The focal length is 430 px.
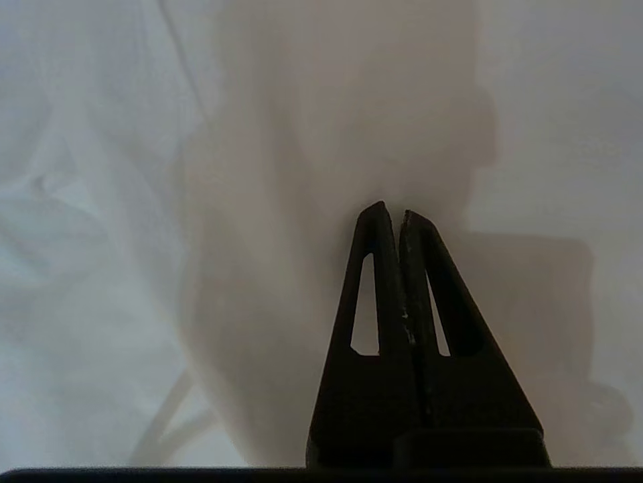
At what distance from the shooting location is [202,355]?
0.159m

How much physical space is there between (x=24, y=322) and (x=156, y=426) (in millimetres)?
57

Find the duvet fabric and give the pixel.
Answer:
[639, 133]

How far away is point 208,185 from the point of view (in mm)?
153

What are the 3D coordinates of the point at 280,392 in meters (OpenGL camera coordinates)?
(-0.014, -0.054, -0.156)

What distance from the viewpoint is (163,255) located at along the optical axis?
0.158 m

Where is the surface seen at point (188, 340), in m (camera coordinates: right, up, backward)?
(-0.047, -0.035, -0.160)

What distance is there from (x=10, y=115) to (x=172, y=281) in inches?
3.26

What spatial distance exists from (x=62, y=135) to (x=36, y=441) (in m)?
0.106

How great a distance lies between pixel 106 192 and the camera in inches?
6.31

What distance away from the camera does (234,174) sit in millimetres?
151

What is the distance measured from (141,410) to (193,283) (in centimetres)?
4.8

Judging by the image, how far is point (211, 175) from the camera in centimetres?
15.2

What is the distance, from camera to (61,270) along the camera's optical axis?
0.528 ft

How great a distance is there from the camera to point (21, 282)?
0.159 m
